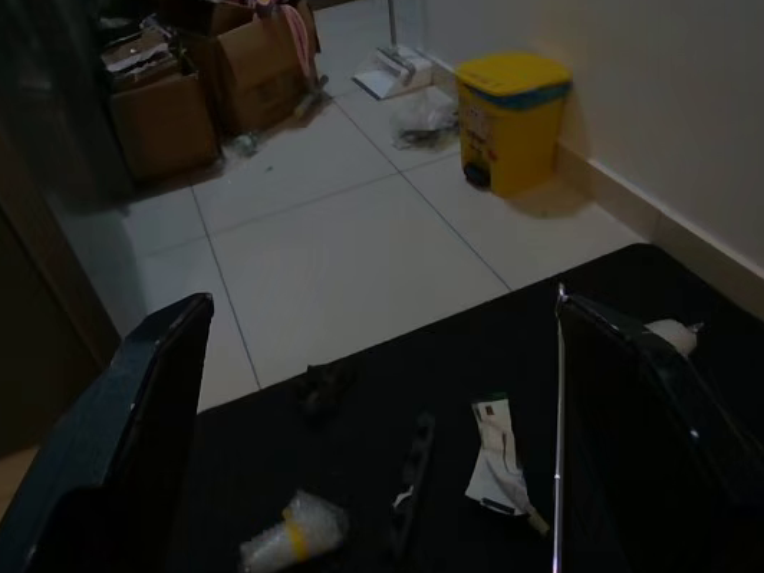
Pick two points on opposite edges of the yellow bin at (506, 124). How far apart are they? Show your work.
True span ≈ 23.6 cm
Edges: (460, 128), (563, 120)
Apparent span = √((563 − 460)² + (128 − 120)²) = 103 px
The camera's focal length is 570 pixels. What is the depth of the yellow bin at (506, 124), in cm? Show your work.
Distance from the camera = focal length × true span / apparent span = 570 × 23.6 / 103 = 130.6 cm
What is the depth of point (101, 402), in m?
0.074
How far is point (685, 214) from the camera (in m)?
1.103
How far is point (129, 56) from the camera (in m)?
1.459
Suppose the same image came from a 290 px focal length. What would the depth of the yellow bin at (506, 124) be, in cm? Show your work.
Distance from the camera = focal length × true span / apparent span = 290 × 23.6 / 103 = 66.4 cm
